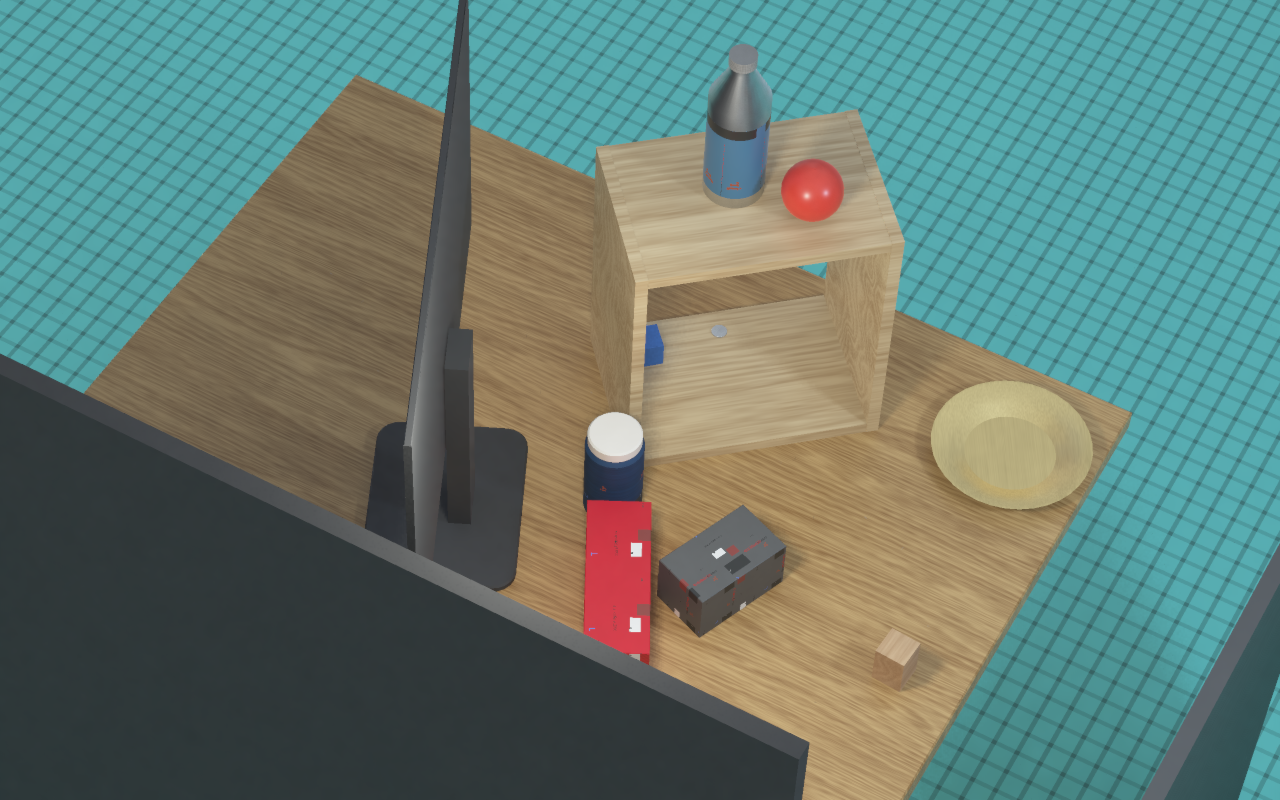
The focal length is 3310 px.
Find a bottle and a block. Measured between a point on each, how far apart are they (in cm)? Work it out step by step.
Bottle: at (737, 132), depth ~ 341.7 cm
Block: at (895, 660), depth ~ 348.8 cm
Difference in the image plane ~ 57.7 cm
Depth difference = 348.8 - 341.7 = 7.1 cm
Straight-line distance = sqrt(difference in the image plane**2 + depth difference**2) = sqrt(57.7**2 + 7.1**2) = 58.1 cm
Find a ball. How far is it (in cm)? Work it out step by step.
Position in the image: (812, 190)
Edges: (781, 190), (843, 190)
Size in the image = 843 - 781 = 62 px
True size ~ 6.5 cm
Distance from the camera = focal length * true size / size in the image = 3310 * 6.5 / 62 = 347.0 cm
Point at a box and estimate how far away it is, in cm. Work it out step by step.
Position in the image: (618, 575)
Edges: (585, 581), (650, 582)
Size in the image = sqrt((650 - 585)**2 + (582 - 581)**2) = 65 px
True size ~ 6.9 cm
Distance from the camera = focal length * true size / size in the image = 3310 * 6.9 / 65 = 351.4 cm
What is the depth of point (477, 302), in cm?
384.0
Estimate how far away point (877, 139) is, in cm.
491.9
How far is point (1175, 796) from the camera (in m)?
3.423
